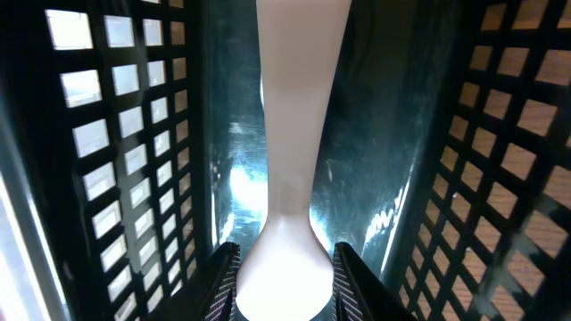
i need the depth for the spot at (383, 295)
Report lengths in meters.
0.063 meters
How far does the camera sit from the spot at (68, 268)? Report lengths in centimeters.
7.1 centimeters
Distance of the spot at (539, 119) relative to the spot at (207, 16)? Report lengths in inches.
4.7 inches
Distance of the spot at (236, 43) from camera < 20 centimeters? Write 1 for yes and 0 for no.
1
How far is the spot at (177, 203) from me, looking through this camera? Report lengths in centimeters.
12.2 centimeters
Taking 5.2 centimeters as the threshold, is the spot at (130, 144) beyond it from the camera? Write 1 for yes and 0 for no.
1
